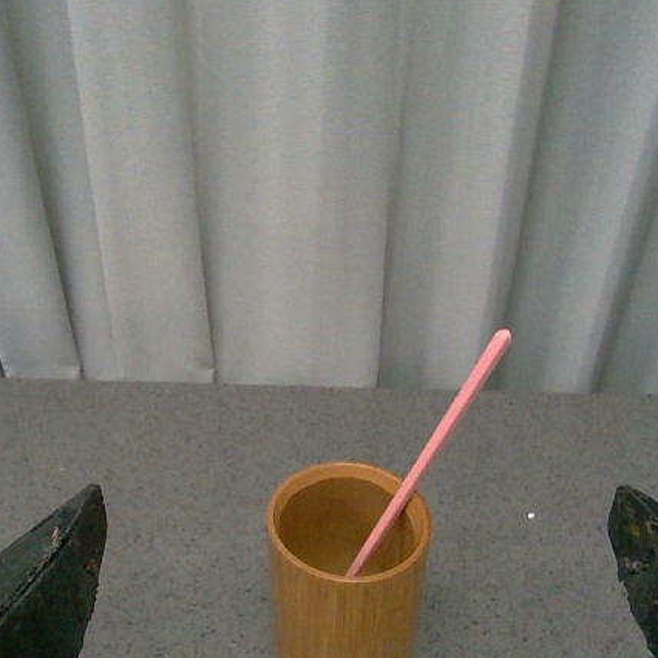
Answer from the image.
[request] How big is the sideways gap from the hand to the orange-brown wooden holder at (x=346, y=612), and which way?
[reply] right 15 mm
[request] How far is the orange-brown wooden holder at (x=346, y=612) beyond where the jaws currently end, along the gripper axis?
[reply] 112 mm
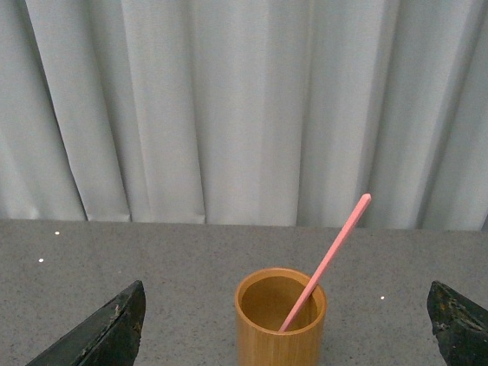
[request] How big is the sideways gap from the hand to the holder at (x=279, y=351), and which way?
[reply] right 15 mm
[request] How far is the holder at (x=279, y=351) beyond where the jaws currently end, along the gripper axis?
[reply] 114 mm
